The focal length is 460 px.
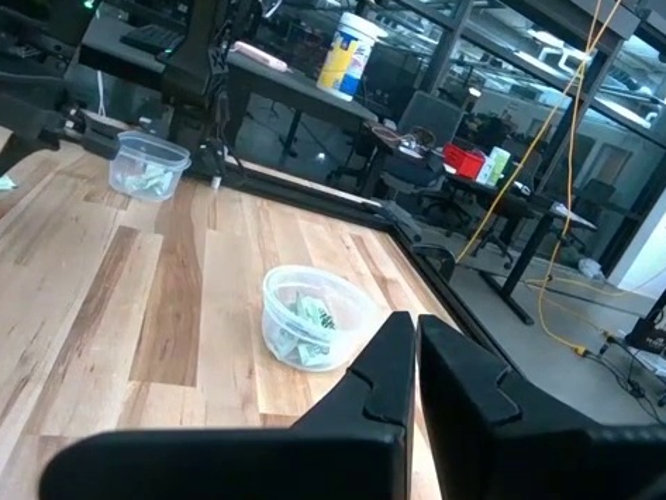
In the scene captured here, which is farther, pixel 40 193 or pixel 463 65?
pixel 463 65

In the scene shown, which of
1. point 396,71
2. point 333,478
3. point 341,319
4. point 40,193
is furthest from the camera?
point 396,71

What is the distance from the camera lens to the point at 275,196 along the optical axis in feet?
2.522

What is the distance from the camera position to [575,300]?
13.328 feet

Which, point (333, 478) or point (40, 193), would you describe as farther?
point (40, 193)

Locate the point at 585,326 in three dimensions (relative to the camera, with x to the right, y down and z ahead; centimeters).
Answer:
(206.9, 62.6, 353.9)

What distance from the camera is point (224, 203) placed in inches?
26.54

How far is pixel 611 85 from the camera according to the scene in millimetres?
4018

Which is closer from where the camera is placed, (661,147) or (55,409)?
(55,409)

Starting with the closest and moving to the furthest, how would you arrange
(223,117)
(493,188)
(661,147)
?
(223,117) → (493,188) → (661,147)

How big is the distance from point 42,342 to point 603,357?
3560 mm

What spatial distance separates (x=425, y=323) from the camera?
0.309 ft

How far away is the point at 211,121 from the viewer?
0.692 metres

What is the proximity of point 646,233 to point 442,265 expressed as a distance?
4.627 meters

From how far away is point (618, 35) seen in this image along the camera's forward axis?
353.0 centimetres

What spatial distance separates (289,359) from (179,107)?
0.449m

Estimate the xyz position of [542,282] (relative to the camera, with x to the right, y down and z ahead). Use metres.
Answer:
(1.949, 0.301, 4.050)

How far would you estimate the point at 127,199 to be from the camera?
570mm

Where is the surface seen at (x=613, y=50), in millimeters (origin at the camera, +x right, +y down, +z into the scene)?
(2340, -1673, 3570)

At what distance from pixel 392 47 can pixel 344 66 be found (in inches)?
95.46

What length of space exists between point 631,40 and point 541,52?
982mm

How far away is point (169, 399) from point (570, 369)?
2966mm

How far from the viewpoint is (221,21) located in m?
0.610
